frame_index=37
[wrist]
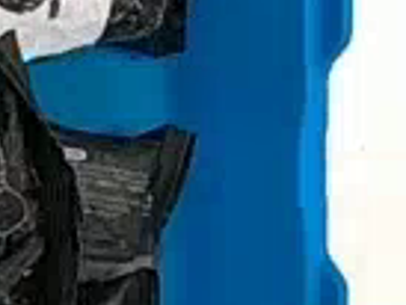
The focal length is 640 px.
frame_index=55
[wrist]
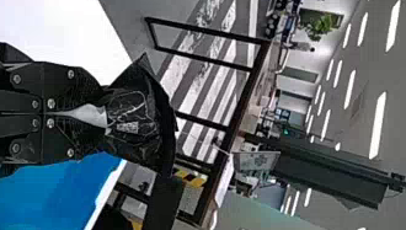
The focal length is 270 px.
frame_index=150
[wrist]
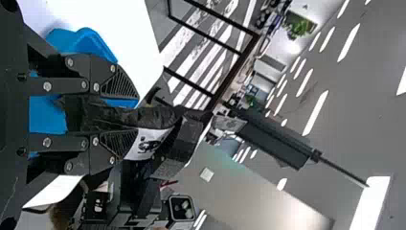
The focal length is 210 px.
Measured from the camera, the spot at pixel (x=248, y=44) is 1608 mm away.
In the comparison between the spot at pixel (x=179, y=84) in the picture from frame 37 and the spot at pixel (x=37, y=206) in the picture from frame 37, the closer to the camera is the spot at pixel (x=37, y=206) in the picture from frame 37.
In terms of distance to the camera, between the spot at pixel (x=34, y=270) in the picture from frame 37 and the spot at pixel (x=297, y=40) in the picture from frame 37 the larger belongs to the spot at pixel (x=297, y=40) in the picture from frame 37.
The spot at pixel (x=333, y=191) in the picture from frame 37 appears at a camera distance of 350 mm.
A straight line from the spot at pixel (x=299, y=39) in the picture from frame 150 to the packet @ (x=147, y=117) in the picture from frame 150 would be 9803 mm long.
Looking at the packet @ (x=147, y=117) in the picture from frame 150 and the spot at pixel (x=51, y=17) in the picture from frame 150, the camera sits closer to the packet @ (x=147, y=117) in the picture from frame 150.
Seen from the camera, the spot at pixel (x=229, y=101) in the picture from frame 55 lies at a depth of 5704 mm.
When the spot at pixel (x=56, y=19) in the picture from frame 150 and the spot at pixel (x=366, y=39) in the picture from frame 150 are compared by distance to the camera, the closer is the spot at pixel (x=56, y=19) in the picture from frame 150.
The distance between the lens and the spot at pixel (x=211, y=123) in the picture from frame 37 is 275 mm.
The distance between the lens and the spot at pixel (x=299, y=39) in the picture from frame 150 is 8569 mm.
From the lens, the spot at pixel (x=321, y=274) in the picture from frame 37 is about 263 mm away.
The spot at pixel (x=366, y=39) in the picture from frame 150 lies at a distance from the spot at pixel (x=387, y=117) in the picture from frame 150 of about 2743 mm.
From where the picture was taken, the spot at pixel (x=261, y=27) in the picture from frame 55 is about 7140 mm away.
